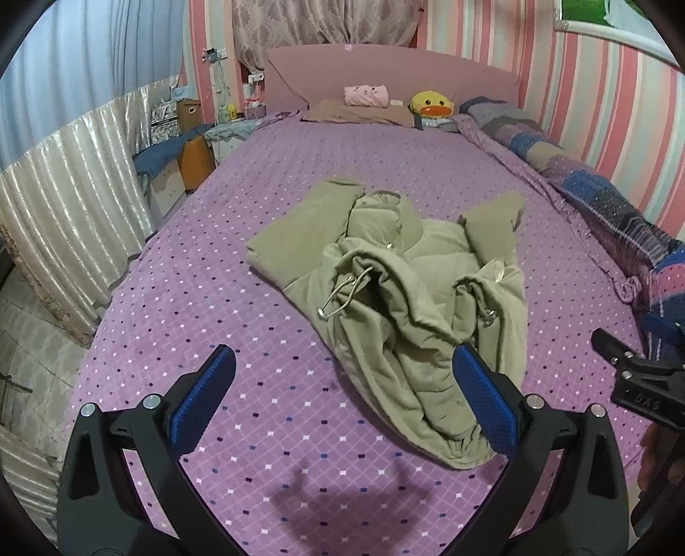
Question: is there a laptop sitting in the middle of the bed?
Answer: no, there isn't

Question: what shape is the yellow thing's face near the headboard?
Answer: roughly round

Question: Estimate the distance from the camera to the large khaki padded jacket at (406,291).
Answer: I'd estimate 25.1 cm.

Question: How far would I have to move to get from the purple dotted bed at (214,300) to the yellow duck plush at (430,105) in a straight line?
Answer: My estimate is 177.0 cm.

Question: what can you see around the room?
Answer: there's a bed with a purple spread, a puffy green-beige jacket, a yellow duck plush, a folded pink item, a plaid blanket, curtains, striped wallpaper and some boxes and clutter in the corner.

